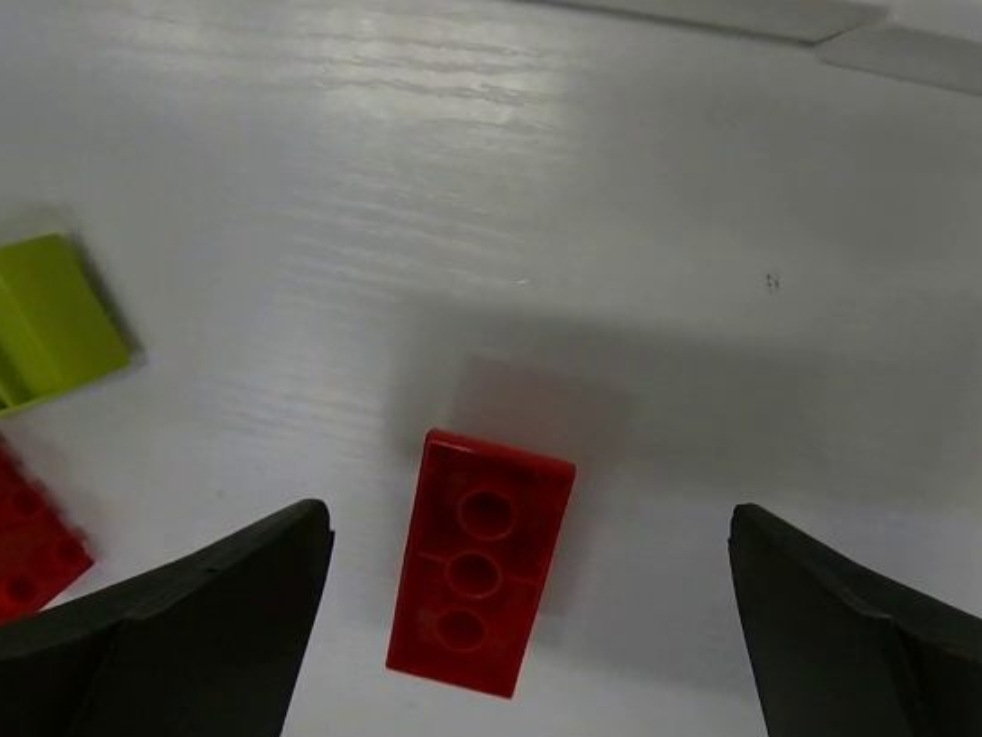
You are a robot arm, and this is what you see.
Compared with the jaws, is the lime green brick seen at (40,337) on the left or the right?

Left, that's it.

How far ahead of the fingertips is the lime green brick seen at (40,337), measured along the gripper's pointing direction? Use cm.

It's 2.7 cm.

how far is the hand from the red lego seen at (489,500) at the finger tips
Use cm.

About 1.0 cm straight-line.

